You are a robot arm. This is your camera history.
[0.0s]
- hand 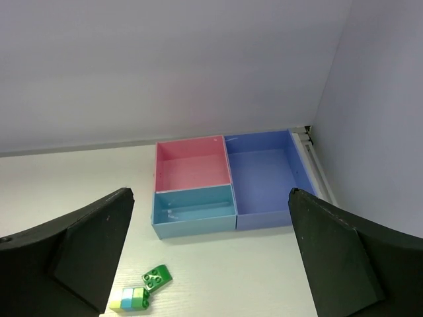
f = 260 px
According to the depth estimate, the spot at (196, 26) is 21.3 inches from the camera.
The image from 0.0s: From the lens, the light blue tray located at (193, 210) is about 23.3 inches away.
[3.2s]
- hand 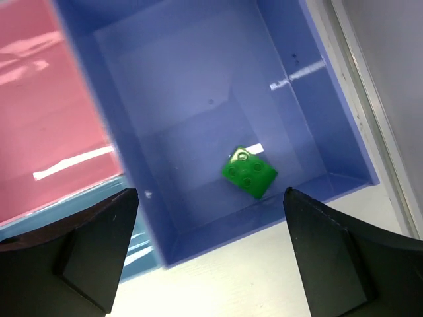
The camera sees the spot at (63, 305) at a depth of 3.1 inches.
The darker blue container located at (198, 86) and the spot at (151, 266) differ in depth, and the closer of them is the spot at (151, 266).
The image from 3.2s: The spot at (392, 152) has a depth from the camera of 10.7 inches.
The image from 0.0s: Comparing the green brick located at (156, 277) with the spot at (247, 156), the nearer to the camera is the green brick located at (156, 277).
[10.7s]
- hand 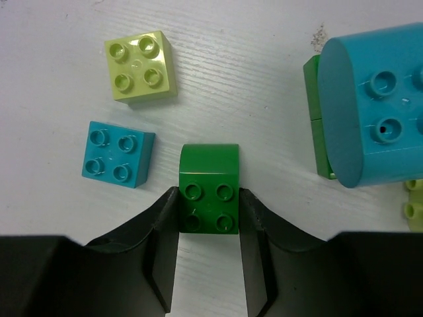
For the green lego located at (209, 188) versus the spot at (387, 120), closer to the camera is the spot at (387, 120).
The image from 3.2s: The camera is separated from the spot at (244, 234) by 7.5 inches.
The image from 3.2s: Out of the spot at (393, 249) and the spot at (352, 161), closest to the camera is the spot at (393, 249).
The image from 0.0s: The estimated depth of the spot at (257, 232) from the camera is 21.7 inches.
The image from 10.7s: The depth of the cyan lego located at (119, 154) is 5.5 inches.
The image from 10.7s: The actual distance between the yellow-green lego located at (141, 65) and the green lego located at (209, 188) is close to 2.8 inches.
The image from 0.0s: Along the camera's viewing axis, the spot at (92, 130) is 28.8 inches out.
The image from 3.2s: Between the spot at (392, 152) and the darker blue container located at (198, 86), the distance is 8.5 inches.
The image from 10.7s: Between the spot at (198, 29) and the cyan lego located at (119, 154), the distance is 3.3 inches.
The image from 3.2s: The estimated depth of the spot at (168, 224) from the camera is 9.2 inches.
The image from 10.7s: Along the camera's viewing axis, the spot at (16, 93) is 6.3 inches out.
